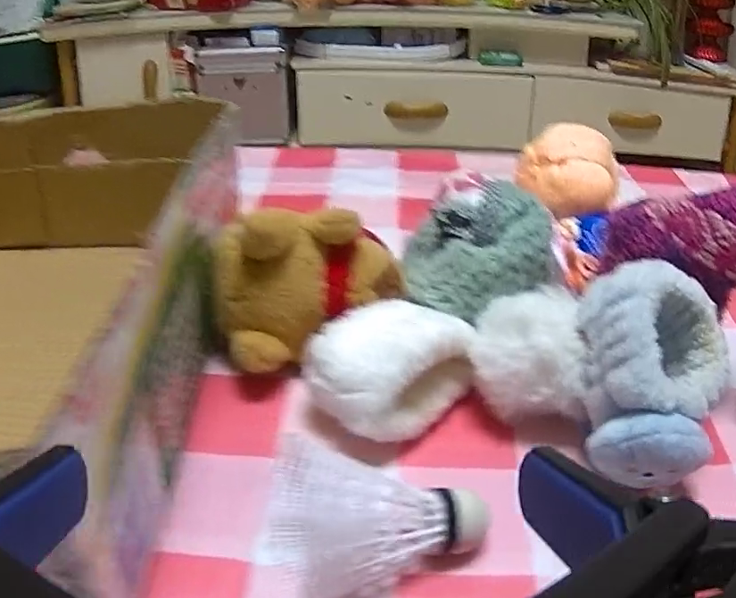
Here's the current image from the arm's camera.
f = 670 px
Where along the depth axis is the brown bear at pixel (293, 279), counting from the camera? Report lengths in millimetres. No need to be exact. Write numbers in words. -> two hundred eighty-three millimetres
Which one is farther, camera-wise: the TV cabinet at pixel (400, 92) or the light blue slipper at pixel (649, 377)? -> the TV cabinet
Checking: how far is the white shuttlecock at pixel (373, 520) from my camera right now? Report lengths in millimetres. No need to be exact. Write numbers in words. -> two hundred seventeen millimetres
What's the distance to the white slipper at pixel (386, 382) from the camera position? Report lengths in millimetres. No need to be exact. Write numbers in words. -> two hundred fifty millimetres
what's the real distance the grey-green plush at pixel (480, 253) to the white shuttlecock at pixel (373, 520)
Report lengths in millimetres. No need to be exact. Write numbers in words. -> one hundred thirty-seven millimetres
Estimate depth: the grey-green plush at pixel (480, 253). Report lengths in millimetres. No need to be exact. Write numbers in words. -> three hundred two millimetres
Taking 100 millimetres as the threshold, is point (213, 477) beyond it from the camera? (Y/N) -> Y
